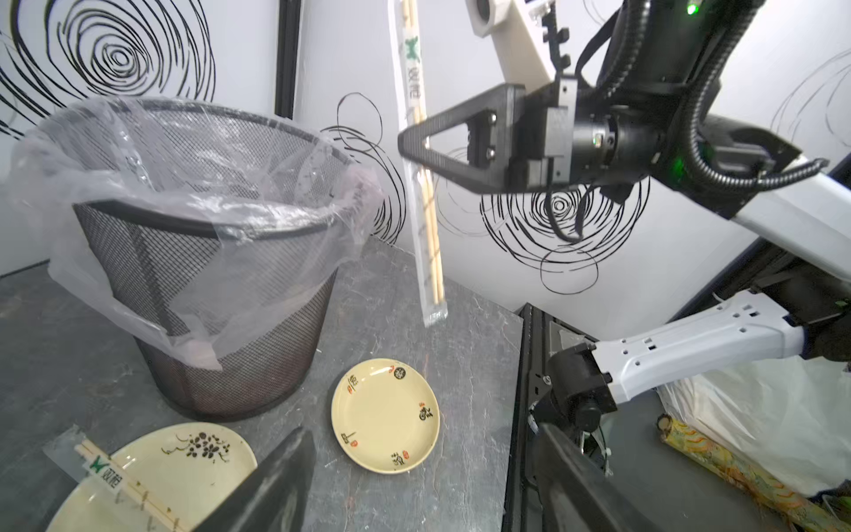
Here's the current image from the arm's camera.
| the bare cream plate near column 386, row 415 L/R | Left. |
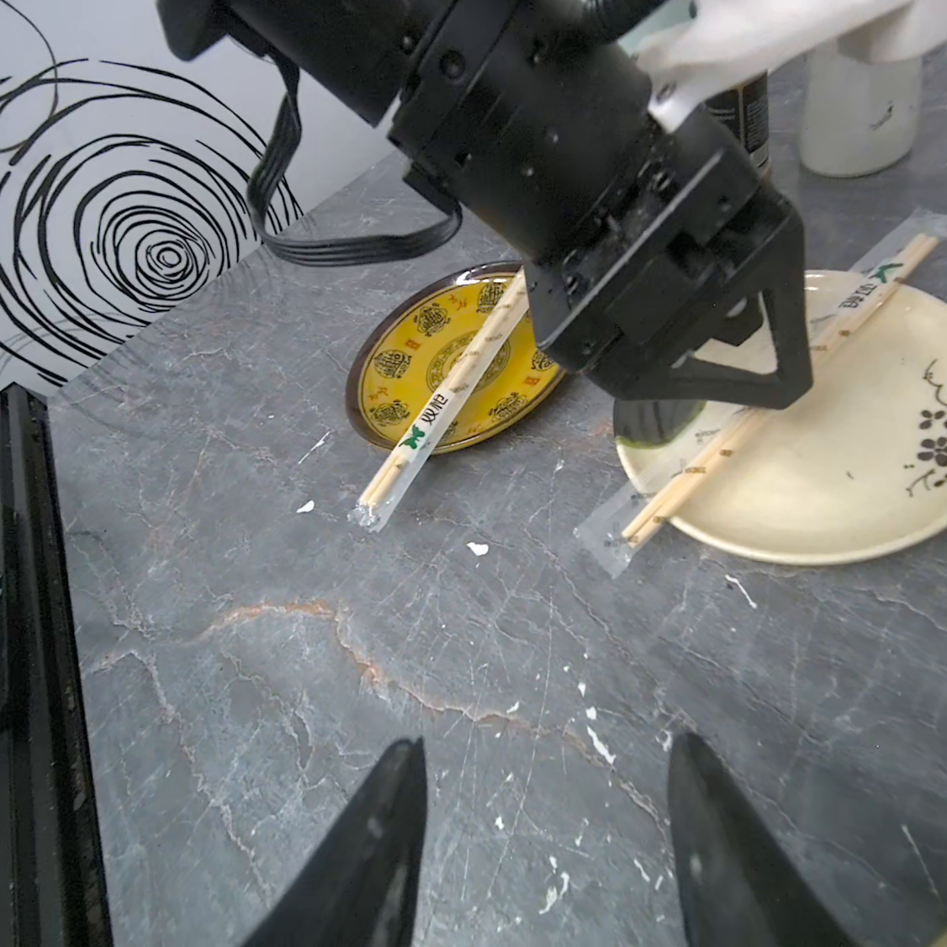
| the yellow plate near column 417, row 357 L/R | Left. |
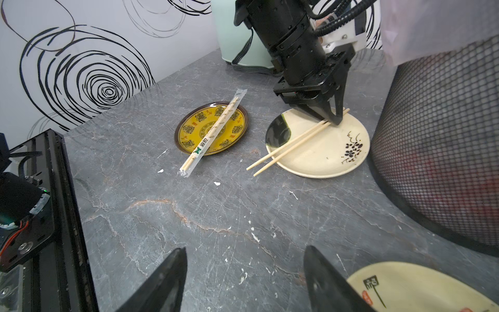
| the unopened sleeve near column 213, row 134 L/R | Left. |
